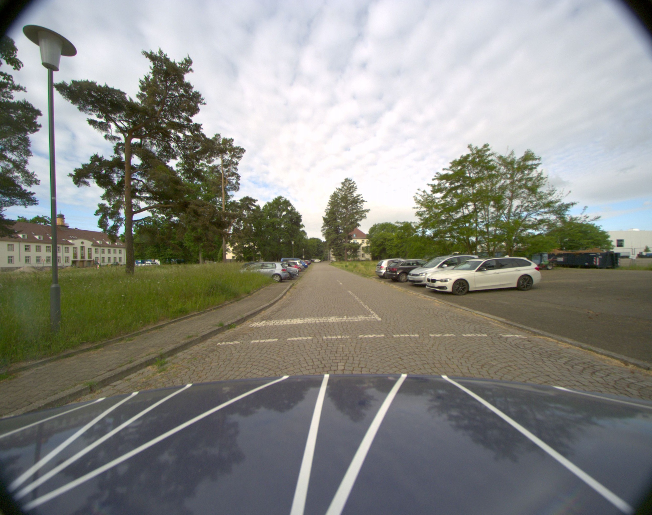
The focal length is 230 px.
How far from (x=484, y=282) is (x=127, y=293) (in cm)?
1227

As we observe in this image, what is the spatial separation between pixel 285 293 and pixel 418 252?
1289 cm

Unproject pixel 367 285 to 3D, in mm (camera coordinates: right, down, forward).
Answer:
(2608, 1602, 14748)

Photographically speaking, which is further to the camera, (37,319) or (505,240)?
(505,240)

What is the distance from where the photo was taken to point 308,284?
1570cm

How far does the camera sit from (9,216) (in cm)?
3465

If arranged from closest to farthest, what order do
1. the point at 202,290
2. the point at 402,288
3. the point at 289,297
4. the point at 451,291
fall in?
the point at 202,290 < the point at 451,291 < the point at 289,297 < the point at 402,288

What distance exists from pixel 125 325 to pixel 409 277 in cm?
1171

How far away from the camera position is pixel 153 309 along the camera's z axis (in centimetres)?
583

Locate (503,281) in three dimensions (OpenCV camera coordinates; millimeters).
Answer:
(7092, 866, 9227)

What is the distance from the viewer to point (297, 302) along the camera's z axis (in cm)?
929

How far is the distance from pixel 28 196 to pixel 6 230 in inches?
236

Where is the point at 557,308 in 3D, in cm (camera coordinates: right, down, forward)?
(706, 147, 701)

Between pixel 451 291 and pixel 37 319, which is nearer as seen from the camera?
pixel 37 319

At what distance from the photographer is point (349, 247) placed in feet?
245

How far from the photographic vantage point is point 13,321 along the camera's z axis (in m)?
4.22

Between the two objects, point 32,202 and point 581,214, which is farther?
point 32,202

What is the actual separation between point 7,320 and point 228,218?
12.5m

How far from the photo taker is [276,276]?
15837mm

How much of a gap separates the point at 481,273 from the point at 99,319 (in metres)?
11.9

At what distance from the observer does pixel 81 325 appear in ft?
14.6

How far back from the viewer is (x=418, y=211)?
20.5 m

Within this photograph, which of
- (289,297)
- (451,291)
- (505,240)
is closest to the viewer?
(451,291)
